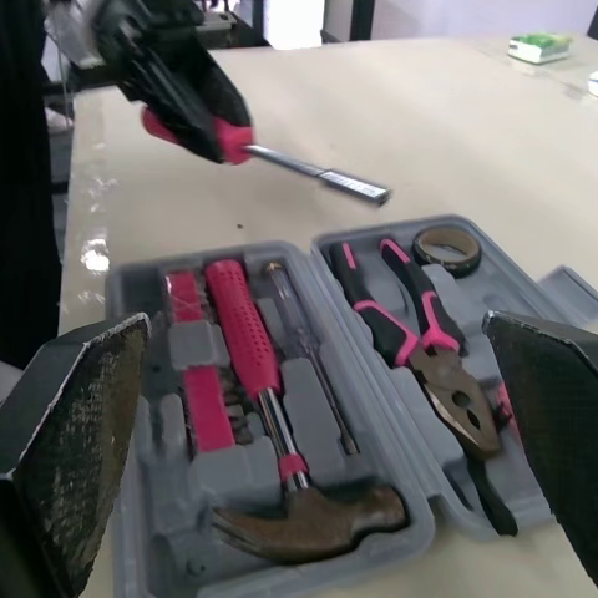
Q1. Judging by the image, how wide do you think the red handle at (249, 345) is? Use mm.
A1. 22 millimeters

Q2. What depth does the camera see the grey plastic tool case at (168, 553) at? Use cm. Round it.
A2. 18 centimeters

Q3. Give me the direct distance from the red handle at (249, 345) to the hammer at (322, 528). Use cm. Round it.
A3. 10 centimeters

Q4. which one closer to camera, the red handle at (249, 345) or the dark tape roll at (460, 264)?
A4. the red handle

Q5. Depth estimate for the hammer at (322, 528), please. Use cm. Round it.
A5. 18 centimeters

